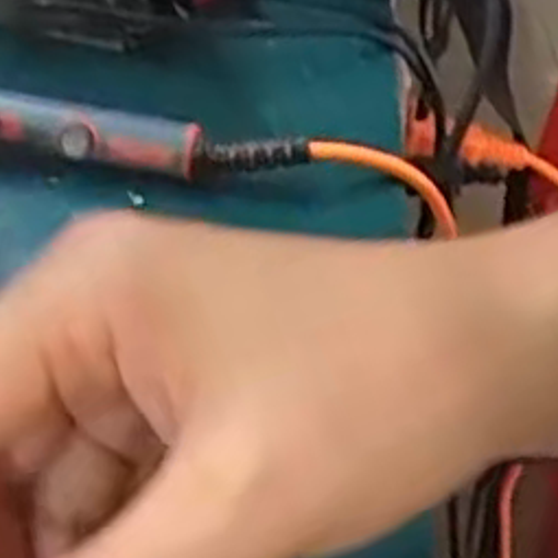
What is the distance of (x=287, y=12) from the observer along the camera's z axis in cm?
47.7

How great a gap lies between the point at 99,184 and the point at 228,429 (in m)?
0.205

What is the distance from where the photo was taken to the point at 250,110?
47.7 cm

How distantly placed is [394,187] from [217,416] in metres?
0.219

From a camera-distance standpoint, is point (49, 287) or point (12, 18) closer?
point (49, 287)

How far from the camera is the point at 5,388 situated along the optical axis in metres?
0.221

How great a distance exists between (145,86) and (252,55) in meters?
0.042

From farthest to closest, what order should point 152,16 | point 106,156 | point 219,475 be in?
point 152,16 → point 106,156 → point 219,475

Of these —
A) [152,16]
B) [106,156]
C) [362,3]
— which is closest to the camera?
[106,156]

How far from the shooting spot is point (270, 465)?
0.211 meters

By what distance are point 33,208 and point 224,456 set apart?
0.214 meters

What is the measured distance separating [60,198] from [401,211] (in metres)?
0.113

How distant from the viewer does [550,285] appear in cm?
24.0

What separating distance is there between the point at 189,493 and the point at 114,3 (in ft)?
0.934

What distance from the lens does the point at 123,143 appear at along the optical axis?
40.0 cm

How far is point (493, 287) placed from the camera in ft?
0.773

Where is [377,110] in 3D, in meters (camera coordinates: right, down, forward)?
(0.038, -0.065, 0.490)

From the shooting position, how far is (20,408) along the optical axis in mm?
224

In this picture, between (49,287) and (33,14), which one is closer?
(49,287)

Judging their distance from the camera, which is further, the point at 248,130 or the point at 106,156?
the point at 248,130

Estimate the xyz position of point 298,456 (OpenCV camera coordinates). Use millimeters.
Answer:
(3, 29, 212)

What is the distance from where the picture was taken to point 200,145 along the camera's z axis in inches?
15.80

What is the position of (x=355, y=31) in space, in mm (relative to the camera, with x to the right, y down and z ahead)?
(29, -93, 475)
